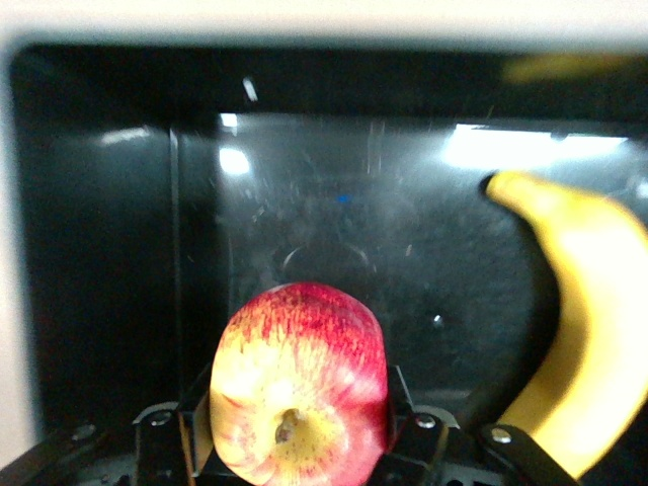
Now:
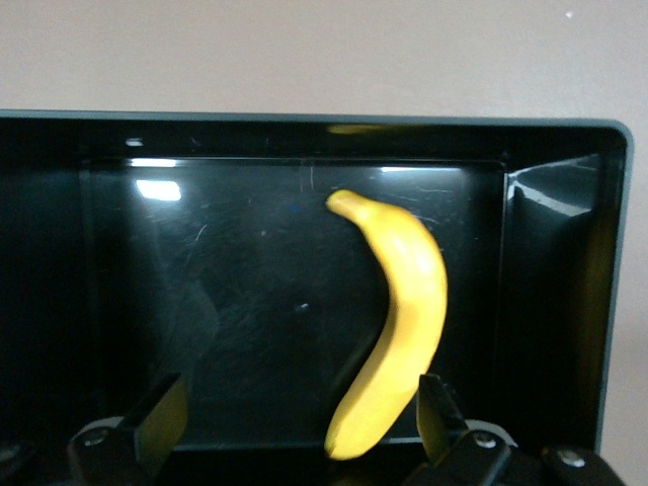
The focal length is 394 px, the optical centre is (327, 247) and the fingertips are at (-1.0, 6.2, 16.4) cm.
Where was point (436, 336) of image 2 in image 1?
out of view
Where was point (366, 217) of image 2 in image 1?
[547, 207]
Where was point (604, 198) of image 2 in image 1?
out of view
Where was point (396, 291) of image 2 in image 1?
[585, 314]
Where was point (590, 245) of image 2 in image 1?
out of view
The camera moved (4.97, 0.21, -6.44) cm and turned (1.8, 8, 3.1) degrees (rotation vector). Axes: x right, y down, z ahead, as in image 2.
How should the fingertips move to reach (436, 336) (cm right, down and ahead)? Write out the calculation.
In image 1: out of view, so can't triangulate
Depth ≈ 25.2 cm
Right of the camera = (x − centre x) × depth ÷ focal length = (436 − 327) × 25.2 ÷ 394 = 7.0 cm
Down from the camera = (y − centre y) × depth ÷ focal length = (336 − 247) × 25.2 ÷ 394 = 5.7 cm
From the fingertips = (right, down, depth) − fingertips = (7.0, 5.7, 25.2) − (-1.0, 6.2, 16.4) = (8.0, -0.5, 8.8) cm
Between the fingers? no
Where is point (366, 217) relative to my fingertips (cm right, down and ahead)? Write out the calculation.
In image 1: (547, 207)
Lens distortion: small
With the camera's turn undone = (547, 207) rotated by (-1.8, -8, -3.1) degrees = (477, 212)
Shift in x = 477 − 366 = 111 px
Pixels from centre = 477 − 327 = 150 px
Depth = (focal length × move right − pixels from centre × move ahead) ÷ shift = (394 × 4.97 − 150 × (-6.44)) ÷ 111 = (1958.18 − (-966)) ÷ 111 = 2924.18 ÷ 111 = 26.3 cm
Right of the camera = (x − centre x) × depth ÷ focal length = (366 − 327) × 26.3 ÷ 394 = 2.6 cm
Down from the camera = (y − centre y) × depth ÷ focal length = (217 − 247) × 26.3 ÷ 394 = -2.0 cm
From the fingertips = (right, down, depth) − fingertips = (2.6, -2.0, 26.3) − (-1.0, 6.2, 16.4) = (3.6, -8.2, 9.9) cm
Between the fingers? no
